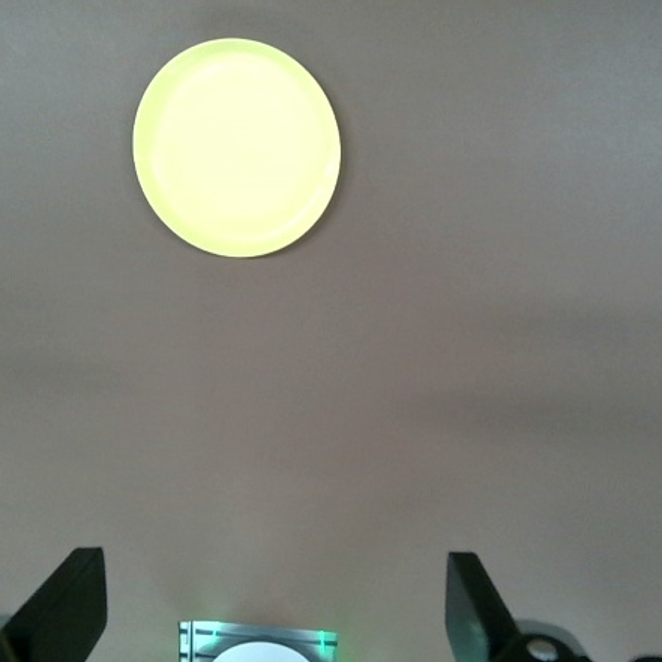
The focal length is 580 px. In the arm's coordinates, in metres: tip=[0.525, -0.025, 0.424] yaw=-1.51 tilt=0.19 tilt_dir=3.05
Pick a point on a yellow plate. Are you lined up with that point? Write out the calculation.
Yellow plate: at (234, 128)
Spot straight below the gripper: (317, 286)
Error right in the image: about -0.072 m
Error up in the image: about 0.146 m
Image right, in the arm's axes = (cos(yaw), sin(yaw)) = (cos(-1.51), sin(-1.51)) = (0.061, -0.998)
Image up, in the arm's axes = (-sin(yaw), cos(yaw)) = (0.998, 0.061)
Move = error right * image right + error up * image up = -0.072 * (0.061, -0.998) + 0.146 * (0.998, 0.061) = (0.141, 0.081) m
New position = tip + move = (0.525, -0.025) + (0.141, 0.081) = (0.666, 0.056) m
Length of the move = sqrt(0.141^2 + 0.081^2) = 0.163 m
Lined up (within 0.02 m)? 0.163 >= 0.02, so no
